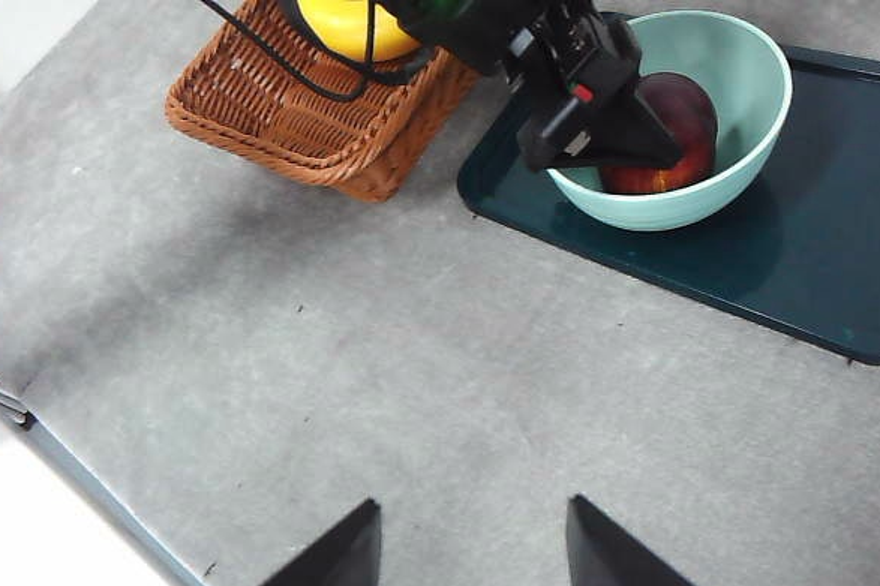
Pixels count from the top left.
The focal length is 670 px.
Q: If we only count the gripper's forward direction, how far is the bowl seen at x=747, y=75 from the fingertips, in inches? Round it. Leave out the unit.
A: 10
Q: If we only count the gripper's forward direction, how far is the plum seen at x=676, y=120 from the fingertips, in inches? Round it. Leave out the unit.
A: 9
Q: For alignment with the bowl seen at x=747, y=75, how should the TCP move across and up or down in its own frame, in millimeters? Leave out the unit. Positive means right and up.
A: 136, 81
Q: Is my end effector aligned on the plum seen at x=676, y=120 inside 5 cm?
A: no
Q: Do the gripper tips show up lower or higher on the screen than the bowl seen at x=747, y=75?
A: lower
